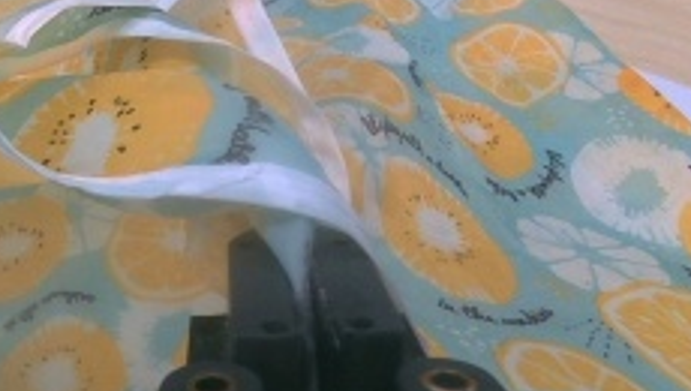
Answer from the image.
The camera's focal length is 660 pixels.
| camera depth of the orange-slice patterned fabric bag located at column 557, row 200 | 24.7 centimeters. |
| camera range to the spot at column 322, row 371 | 8.5 centimeters. |
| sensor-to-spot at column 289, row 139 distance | 14.1 centimeters. |
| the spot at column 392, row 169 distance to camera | 23.7 centimeters. |
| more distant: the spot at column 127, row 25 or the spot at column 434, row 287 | The spot at column 434, row 287. |
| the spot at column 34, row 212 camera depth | 16.3 centimeters. |
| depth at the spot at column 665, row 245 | 23.6 centimeters. |
